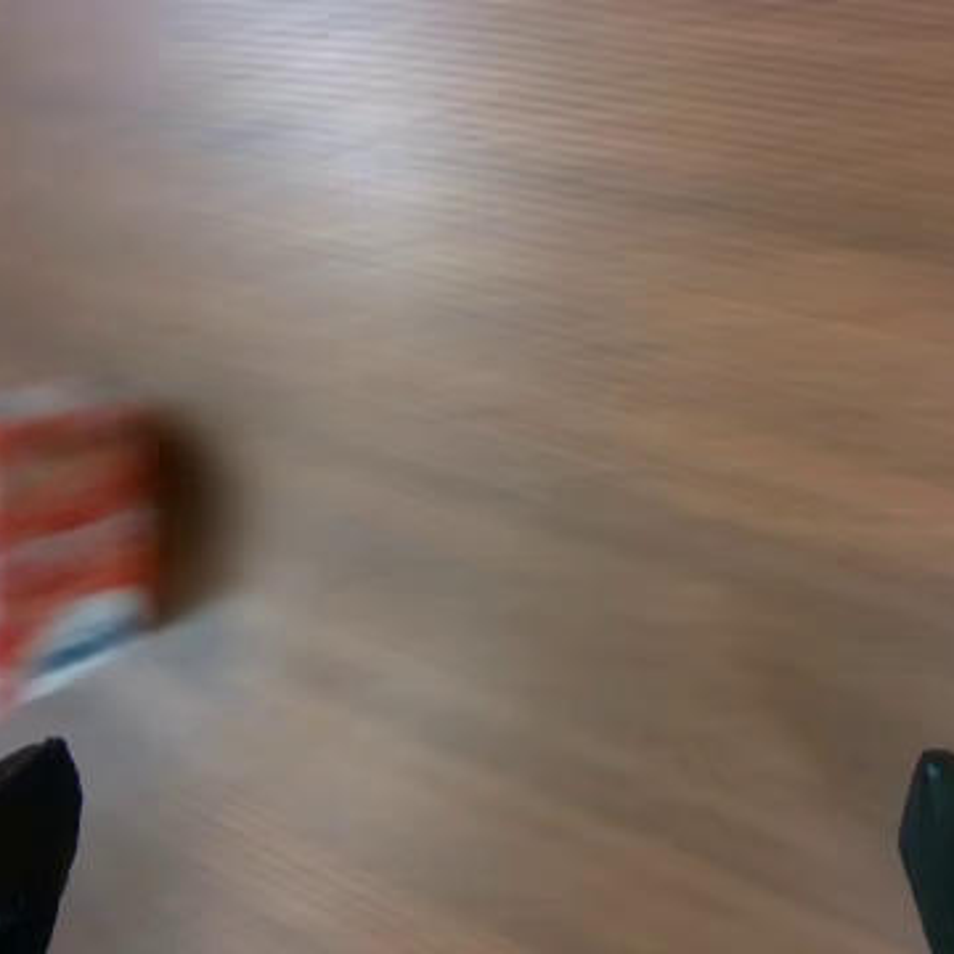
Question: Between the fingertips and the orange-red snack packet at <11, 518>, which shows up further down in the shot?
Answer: The fingertips are further down in the shot.

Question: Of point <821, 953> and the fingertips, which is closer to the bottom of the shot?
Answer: Point <821, 953> is nearer the bottom of the shot than the fingertips.

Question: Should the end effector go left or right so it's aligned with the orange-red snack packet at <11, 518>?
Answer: left

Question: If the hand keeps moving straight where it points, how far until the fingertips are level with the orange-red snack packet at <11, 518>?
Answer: 0.095 m more.

